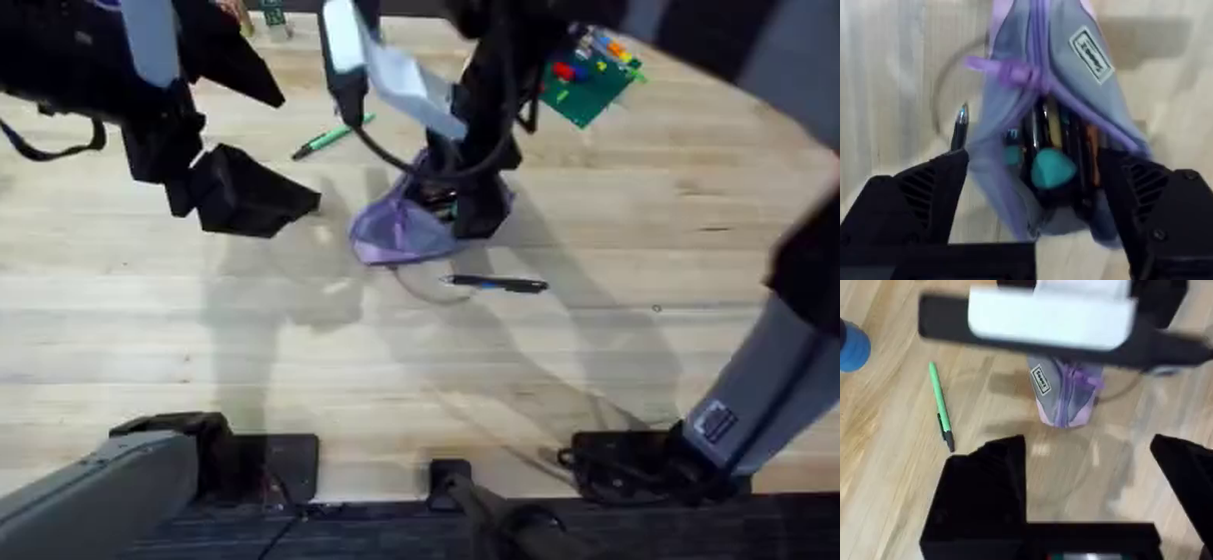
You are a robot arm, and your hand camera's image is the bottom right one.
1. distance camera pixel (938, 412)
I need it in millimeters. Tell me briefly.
Pixel (938, 412) sits 439 mm from the camera.
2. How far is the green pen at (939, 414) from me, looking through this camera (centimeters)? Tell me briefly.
Along the camera's viewing axis, the green pen at (939, 414) is 43.3 cm out.
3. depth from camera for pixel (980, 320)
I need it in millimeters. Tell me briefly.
The z-distance from the camera to pixel (980, 320) is 167 mm.
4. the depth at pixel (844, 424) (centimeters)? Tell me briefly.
Pixel (844, 424) is at a depth of 44.9 cm.
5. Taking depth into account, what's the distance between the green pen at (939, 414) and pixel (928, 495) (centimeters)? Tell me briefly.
Measured point to point, the green pen at (939, 414) and pixel (928, 495) are 12.5 cm apart.
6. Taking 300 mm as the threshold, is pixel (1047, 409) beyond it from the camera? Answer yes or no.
Yes.
